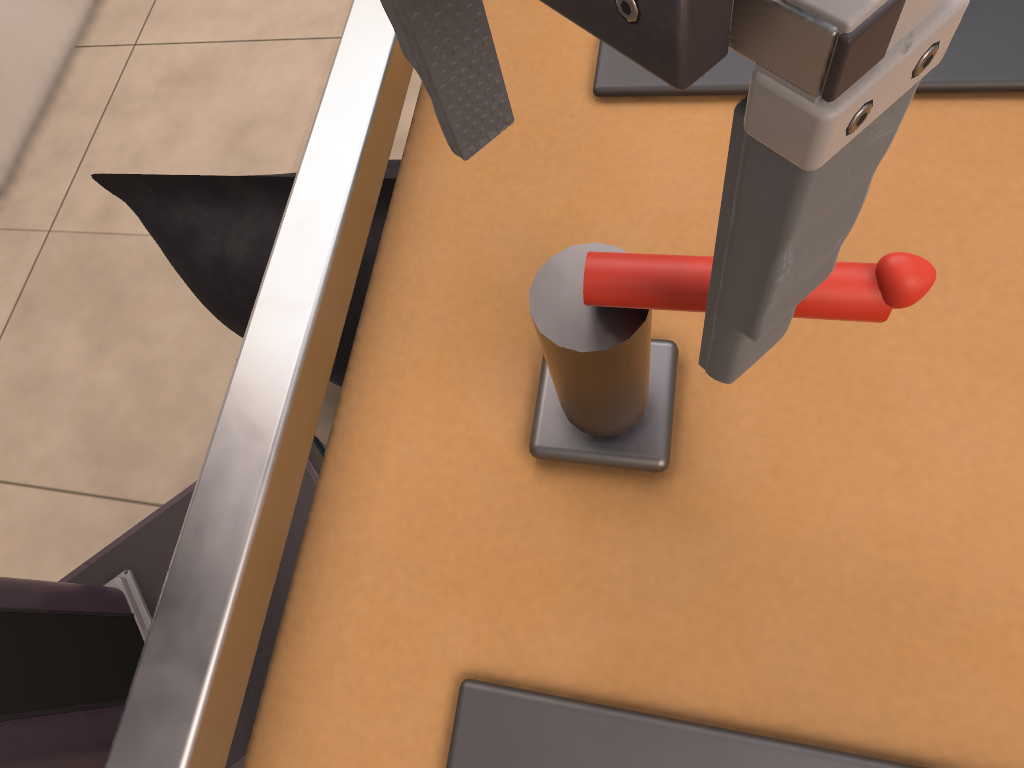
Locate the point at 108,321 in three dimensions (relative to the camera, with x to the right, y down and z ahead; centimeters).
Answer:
(-89.9, -13.9, 145.1)

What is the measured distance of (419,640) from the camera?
1.023 ft

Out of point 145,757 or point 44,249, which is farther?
point 44,249

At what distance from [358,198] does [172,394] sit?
1.15 metres

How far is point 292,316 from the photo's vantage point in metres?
0.35

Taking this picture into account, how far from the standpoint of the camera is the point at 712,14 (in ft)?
0.26

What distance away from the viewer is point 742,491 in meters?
0.31

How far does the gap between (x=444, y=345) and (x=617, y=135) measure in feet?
0.55

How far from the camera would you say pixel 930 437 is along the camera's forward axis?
303mm

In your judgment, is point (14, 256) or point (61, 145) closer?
point (14, 256)

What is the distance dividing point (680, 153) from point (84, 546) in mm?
1354

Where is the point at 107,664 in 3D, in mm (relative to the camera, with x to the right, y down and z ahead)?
(-504, 349, 811)

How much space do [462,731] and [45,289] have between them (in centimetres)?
167.2

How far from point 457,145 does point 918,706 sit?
287 millimetres

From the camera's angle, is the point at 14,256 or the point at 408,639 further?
the point at 14,256

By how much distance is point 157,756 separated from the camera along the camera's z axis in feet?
0.92

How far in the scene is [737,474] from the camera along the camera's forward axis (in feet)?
1.03

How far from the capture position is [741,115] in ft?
0.32

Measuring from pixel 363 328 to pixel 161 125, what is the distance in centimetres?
162.3

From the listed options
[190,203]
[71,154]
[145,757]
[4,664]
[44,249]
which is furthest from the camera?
[71,154]

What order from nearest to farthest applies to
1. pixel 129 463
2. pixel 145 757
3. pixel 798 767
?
pixel 798 767
pixel 145 757
pixel 129 463

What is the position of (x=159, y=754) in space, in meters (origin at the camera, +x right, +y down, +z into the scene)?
(-0.152, 0.159, 0.280)

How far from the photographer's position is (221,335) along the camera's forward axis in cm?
138.2
